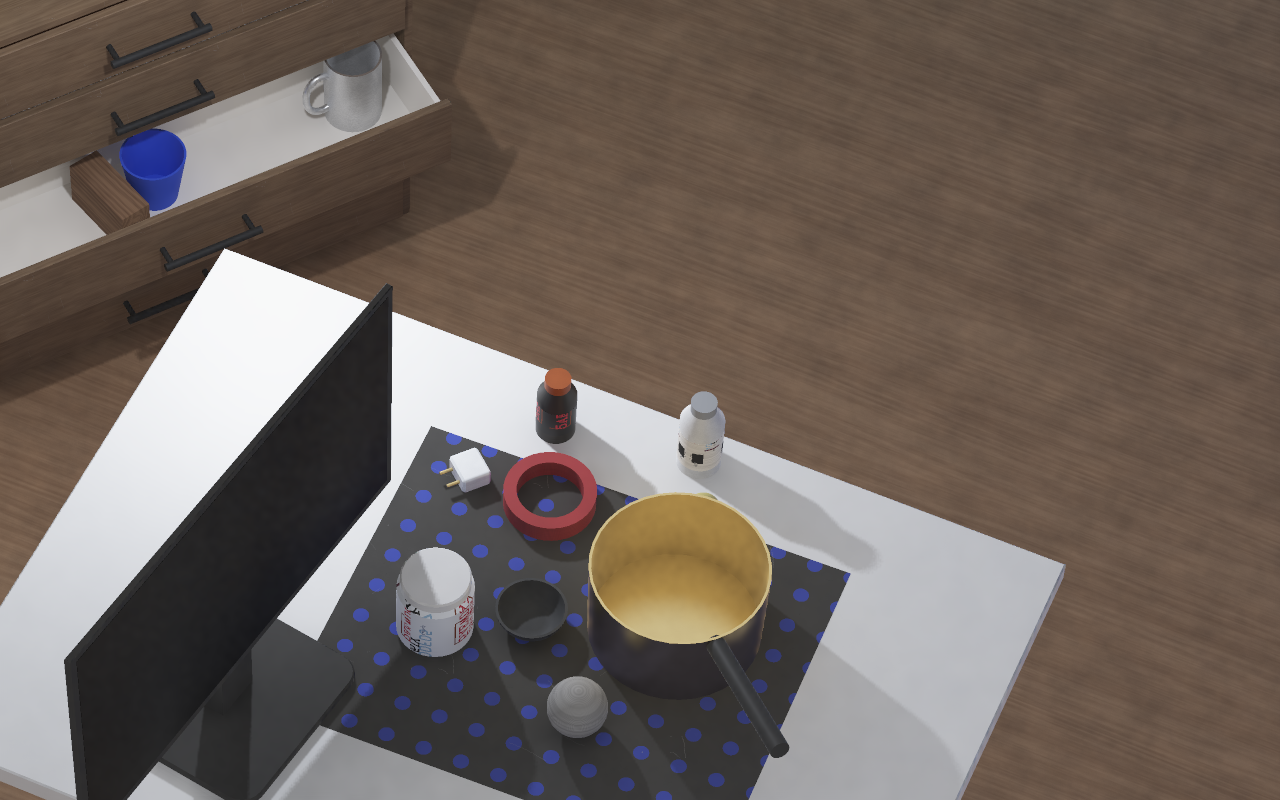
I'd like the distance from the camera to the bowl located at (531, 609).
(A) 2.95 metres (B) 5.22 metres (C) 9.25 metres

B

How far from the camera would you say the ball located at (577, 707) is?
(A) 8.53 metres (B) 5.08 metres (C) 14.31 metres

B

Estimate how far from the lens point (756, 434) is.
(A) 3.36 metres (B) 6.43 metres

B

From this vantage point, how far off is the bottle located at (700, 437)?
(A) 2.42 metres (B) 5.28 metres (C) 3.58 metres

B

